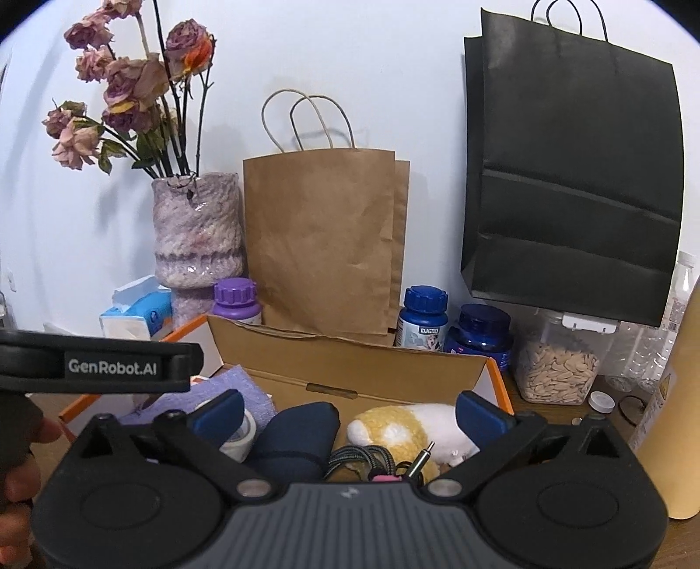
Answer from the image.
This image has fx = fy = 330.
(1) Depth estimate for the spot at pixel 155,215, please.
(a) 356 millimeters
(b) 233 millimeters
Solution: (a)
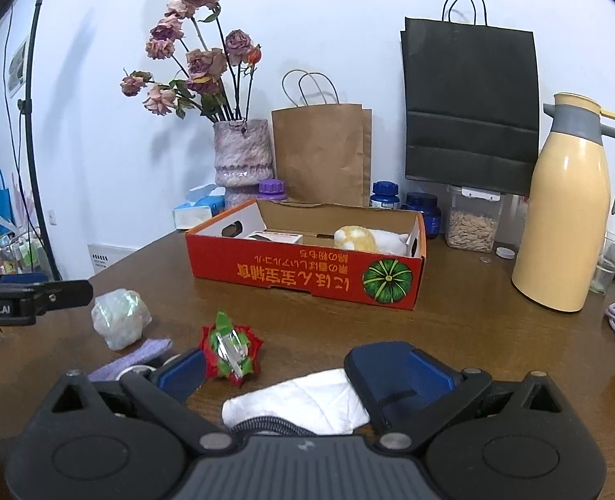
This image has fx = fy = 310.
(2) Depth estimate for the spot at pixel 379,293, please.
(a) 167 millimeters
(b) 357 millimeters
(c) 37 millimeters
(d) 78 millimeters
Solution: (b)
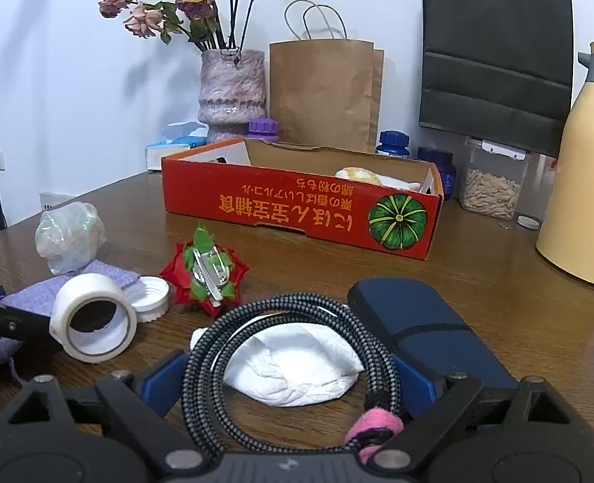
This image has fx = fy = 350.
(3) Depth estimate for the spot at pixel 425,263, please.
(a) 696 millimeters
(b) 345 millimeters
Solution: (b)
